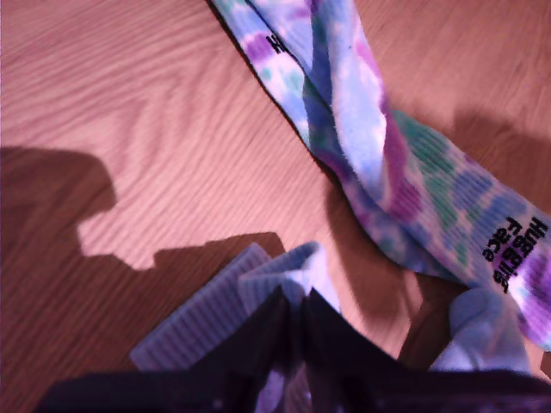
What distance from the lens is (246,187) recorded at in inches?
8.01

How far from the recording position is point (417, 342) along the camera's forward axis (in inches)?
8.67

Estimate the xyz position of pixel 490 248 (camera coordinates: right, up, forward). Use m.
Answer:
(0.128, -0.023, 0.240)

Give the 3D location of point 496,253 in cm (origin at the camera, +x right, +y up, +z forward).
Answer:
(13.2, -2.6, 24.1)

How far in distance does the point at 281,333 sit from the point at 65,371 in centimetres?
9.5

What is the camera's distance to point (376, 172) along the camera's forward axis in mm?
204

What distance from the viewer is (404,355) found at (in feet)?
0.704

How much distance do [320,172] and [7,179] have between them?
0.151 m

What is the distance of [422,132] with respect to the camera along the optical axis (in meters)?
0.245

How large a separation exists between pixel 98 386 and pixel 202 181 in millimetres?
144

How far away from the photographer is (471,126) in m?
0.303

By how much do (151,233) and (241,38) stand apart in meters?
0.122

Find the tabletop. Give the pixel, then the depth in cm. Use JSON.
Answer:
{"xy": [130, 128], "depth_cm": 18.6}

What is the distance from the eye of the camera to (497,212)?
24.4 centimetres

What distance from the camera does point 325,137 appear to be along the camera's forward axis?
227 mm

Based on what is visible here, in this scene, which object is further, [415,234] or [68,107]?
[415,234]

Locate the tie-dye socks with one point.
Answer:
(387, 163)

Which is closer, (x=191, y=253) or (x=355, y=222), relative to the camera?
(x=191, y=253)

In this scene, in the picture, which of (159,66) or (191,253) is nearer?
(191,253)
